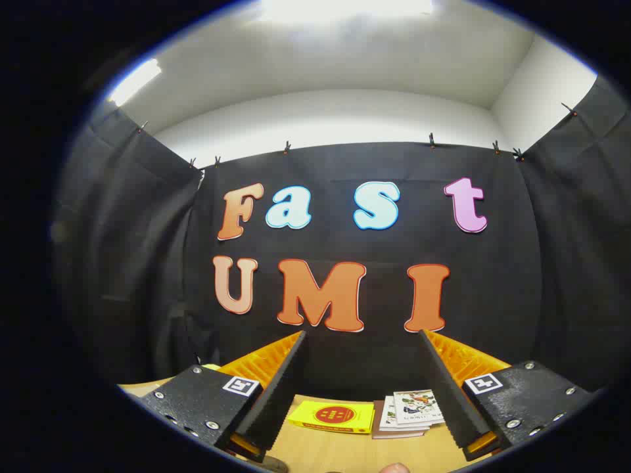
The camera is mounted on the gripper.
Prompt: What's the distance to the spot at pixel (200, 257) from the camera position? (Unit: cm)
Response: roughly 118.1 cm

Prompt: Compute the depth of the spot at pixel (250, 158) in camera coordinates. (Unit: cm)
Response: roughly 130.9 cm

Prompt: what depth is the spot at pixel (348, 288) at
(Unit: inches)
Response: roughly 30.8 in

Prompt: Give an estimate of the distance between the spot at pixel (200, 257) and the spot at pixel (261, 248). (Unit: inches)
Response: roughly 19.3 in

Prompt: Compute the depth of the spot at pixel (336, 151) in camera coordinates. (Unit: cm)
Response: roughly 104.8 cm

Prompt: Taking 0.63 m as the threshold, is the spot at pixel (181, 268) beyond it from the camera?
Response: yep

